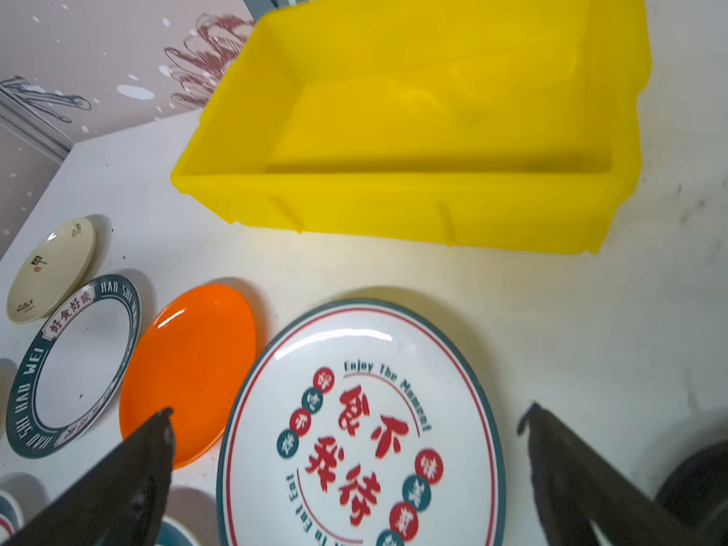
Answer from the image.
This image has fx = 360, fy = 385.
Q1. Find the left/right offset of the orange plate near x=192, y=360 relative to the tips of the gripper. Reply in plain English.
A1. Probably 156 mm left.

Q2. For alignment with the white green-rimmed round plate near x=362, y=458, how should the TCP move sideways and vertically in the tool frame? Reply in plain English.
A2. Move 7 mm right and 165 mm down.

Q3. Would a 40 mm advance of the TCP along its approach vector fall short of the white green-rimmed round plate near x=362, y=458?
A3. Yes

Q4. What's the camera's distance to the orange plate near x=192, y=360? Reply in plain English.
A4. Roughly 348 mm.

